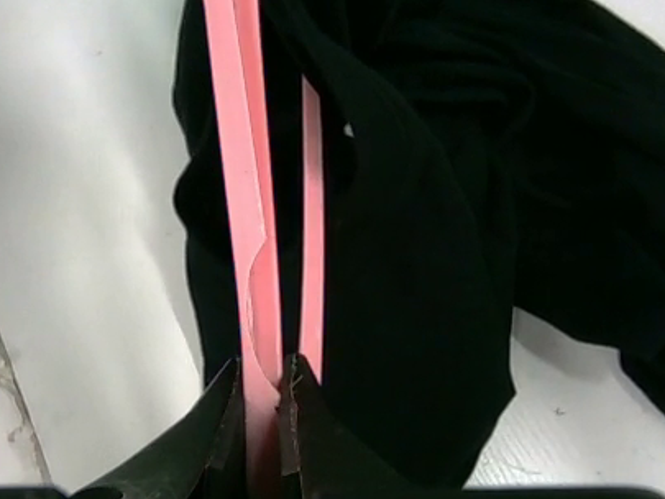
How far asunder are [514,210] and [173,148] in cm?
19.9

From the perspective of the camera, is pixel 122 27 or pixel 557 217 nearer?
pixel 557 217

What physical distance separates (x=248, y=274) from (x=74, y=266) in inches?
10.19

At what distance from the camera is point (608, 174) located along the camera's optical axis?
32.9 cm

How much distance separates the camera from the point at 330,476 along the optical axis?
0.08m

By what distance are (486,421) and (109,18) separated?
346 millimetres

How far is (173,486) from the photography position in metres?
0.07

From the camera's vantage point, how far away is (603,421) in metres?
0.32

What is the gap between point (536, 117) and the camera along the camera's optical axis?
13.24 inches

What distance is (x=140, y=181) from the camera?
0.38 m

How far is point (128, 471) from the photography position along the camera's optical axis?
8.0cm

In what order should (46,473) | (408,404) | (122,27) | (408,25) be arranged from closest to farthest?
1. (408,404)
2. (46,473)
3. (408,25)
4. (122,27)

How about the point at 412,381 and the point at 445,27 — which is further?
the point at 445,27

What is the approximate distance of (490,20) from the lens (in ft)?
1.19

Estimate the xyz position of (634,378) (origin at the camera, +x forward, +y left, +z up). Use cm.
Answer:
(32.4, -14.9, -6.4)

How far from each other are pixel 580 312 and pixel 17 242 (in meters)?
0.30

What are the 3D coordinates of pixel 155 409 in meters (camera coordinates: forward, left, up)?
(0.321, 0.090, -0.081)
